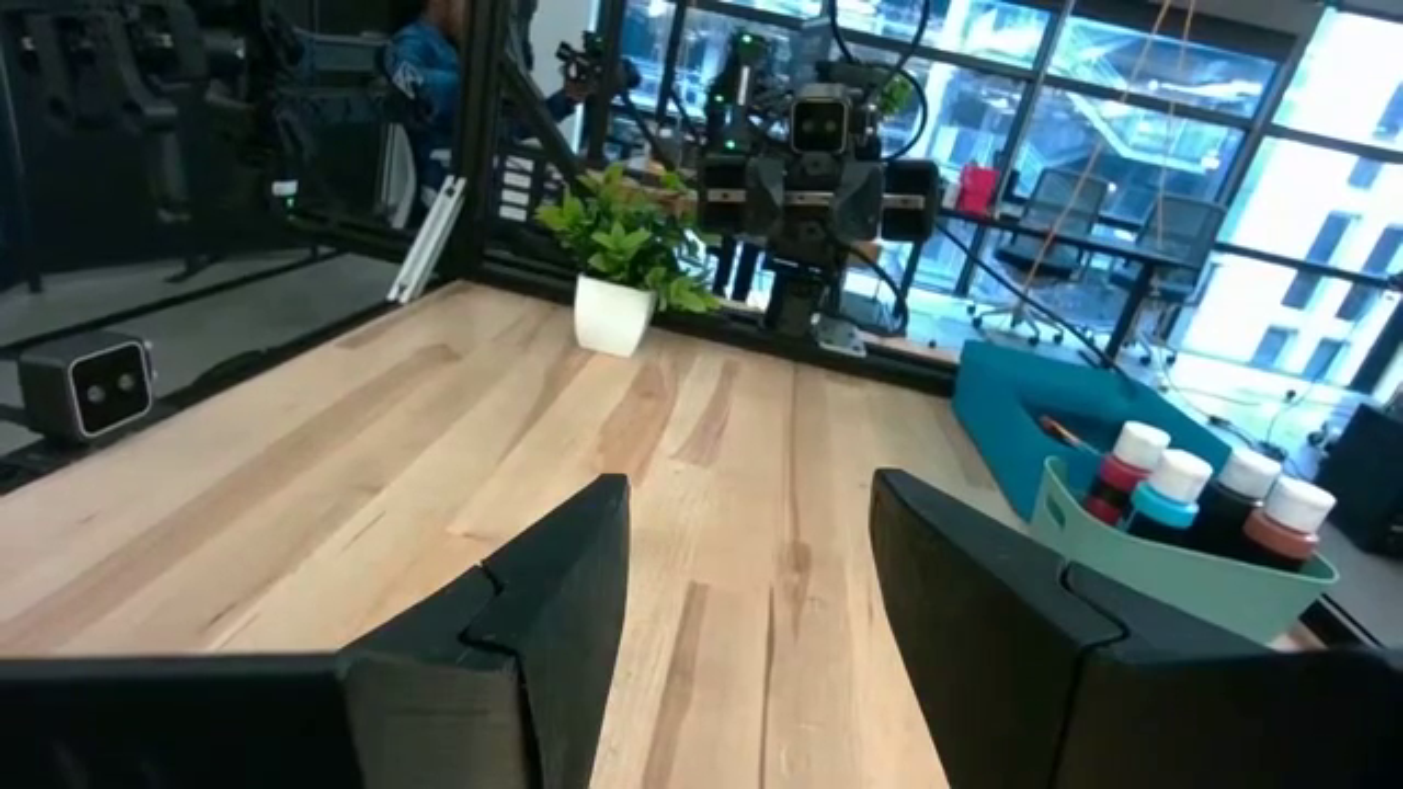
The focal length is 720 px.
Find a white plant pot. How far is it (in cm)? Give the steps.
Pixel: (610, 305)
Endpoints: (575, 310), (645, 327)
Size in the image = sqrt((645 - 575)^2 + (327 - 310)^2) = 72 px
Actual size ≈ 6.6 cm
Distance from the camera = focal length * actual size / size in the image = 720 * 6.6 / 72 = 66.0 cm
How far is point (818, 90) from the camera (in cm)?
56.0
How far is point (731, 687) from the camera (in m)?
0.32
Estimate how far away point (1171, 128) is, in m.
4.25
